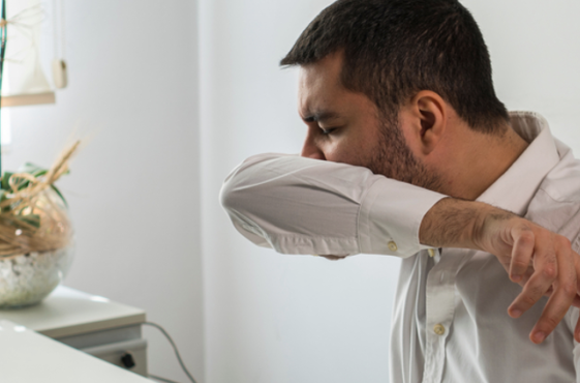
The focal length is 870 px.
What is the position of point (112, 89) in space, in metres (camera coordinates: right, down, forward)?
(-0.56, -0.32, 2.76)

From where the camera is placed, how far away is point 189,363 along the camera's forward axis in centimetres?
304

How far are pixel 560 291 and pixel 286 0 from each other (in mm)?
1861

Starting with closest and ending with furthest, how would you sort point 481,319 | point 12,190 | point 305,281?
point 481,319
point 12,190
point 305,281

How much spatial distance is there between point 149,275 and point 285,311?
0.51 metres

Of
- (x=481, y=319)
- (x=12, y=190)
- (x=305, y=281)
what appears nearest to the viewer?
(x=481, y=319)

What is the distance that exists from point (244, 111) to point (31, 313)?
111 cm

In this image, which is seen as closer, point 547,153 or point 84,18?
point 547,153

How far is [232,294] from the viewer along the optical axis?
296cm

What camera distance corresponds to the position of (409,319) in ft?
4.04

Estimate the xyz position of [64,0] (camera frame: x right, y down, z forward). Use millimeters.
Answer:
(-675, -569, 2627)

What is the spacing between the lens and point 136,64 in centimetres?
281

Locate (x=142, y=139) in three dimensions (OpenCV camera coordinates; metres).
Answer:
(-0.48, -0.17, 2.84)

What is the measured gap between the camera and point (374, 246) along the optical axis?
1.05 metres

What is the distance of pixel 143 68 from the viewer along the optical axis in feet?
9.26

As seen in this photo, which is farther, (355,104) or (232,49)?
(232,49)

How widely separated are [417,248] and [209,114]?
1990 millimetres

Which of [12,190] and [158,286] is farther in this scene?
[158,286]

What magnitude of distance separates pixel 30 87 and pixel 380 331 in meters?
1.22

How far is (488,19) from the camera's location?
205 centimetres

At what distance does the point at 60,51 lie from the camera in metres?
2.62

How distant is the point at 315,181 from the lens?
1.09 m

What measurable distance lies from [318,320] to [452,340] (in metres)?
1.49
